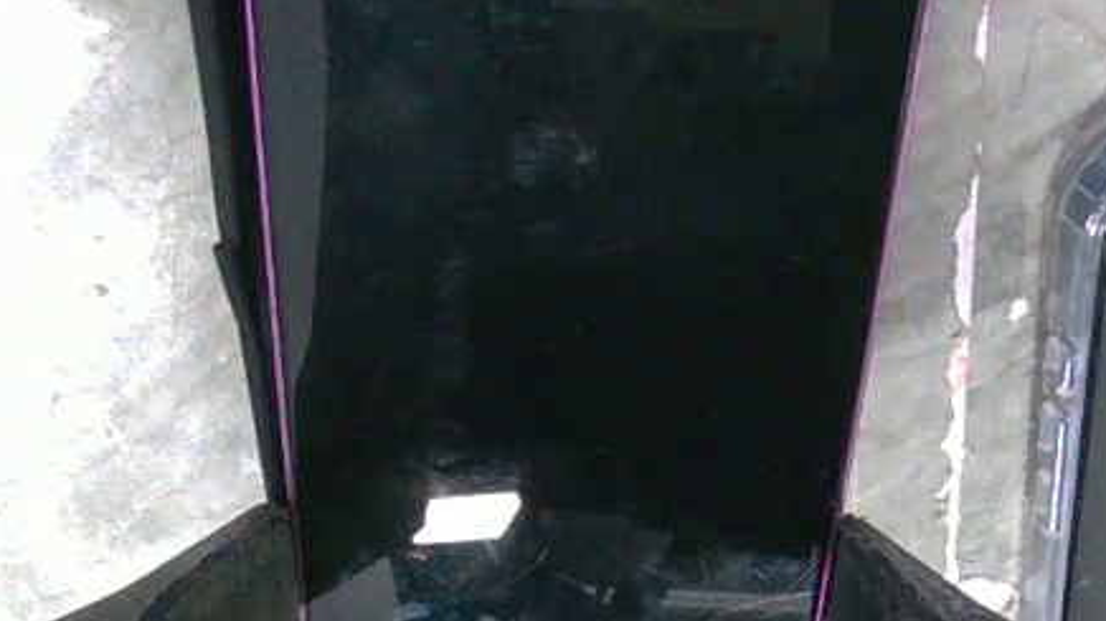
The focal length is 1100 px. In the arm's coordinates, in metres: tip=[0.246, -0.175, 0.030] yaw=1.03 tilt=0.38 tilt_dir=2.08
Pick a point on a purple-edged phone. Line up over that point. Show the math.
Purple-edged phone: pixel (582, 351)
Where the gripper would land: (568, 533)
Gap right in the image ~ 0.001 m
Gap up in the image ~ 0.031 m
Image right, in the arm's axes = (cos(yaw), sin(yaw)) = (cos(1.03), sin(1.03)) = (0.515, 0.857)
Image up, in the arm's axes = (-sin(yaw), cos(yaw)) = (-0.857, 0.515)
Move = gap right * image right + gap up * image up = 0.001 * (0.515, 0.857) + 0.031 * (-0.857, 0.515) = (-0.026, 0.017) m
Goal = tip + move = (0.246, -0.175) + (-0.026, 0.017) = (0.220, -0.158) m
Length of the move = sqrt((-0.026)**2 + 0.017**2) = 0.031 m
Already lined up (within 0.02 m)? 0.031 >= 0.02, so no
